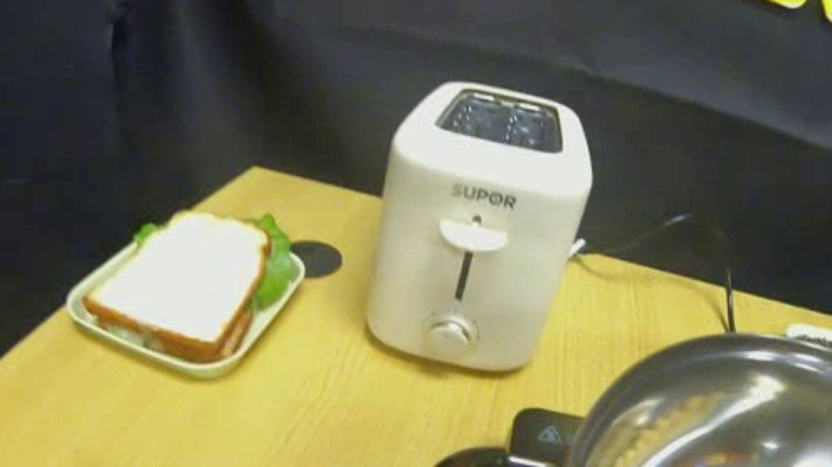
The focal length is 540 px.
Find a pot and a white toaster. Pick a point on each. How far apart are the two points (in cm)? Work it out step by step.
Pot: pixel (765, 409), depth ≈ 23.2 cm
White toaster: pixel (488, 157), depth ≈ 30.6 cm
Offset in the image plane ≈ 20.6 cm
Depth offset = 30.6 − 23.2 = 7.4 cm
Total distance = √(offset in the image plane² + depth offset²) = √(20.6² + 7.4²) = 21.9 cm
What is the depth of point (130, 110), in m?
0.564
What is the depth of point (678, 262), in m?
0.657
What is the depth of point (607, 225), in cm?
64.9
